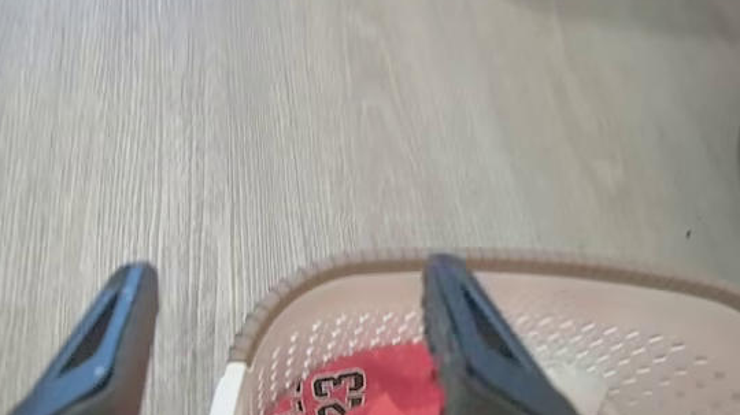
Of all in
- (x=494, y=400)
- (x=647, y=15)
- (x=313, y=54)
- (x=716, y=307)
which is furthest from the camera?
(x=647, y=15)

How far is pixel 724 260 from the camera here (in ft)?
1.841

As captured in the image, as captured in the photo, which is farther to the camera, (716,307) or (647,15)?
(647,15)

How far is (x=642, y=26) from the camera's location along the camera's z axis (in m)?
0.681

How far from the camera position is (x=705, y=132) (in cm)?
62.7

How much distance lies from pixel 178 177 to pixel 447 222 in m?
0.209

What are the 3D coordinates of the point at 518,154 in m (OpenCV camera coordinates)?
(0.123, -0.046, 0.573)

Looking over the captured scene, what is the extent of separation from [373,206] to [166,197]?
157 mm

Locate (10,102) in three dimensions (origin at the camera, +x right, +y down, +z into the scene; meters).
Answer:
(-0.283, -0.084, 0.499)

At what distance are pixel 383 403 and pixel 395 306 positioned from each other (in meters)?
0.051

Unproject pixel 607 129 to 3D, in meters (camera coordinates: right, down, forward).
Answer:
(0.207, -0.070, 0.606)

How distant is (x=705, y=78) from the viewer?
0.662 metres

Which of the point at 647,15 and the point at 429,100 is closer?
the point at 429,100

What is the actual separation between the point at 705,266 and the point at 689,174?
8.8 centimetres

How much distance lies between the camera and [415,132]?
0.562 metres

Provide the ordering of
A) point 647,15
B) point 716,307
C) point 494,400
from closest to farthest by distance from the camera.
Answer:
point 494,400 → point 716,307 → point 647,15

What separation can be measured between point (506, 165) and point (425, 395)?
25.1 cm

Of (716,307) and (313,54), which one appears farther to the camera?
(313,54)

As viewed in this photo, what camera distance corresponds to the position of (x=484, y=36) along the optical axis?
634 millimetres

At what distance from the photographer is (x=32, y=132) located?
48.9 cm

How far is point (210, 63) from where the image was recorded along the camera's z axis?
0.554 m

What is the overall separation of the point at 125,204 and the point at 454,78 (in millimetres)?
304

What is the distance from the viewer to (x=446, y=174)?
547 mm
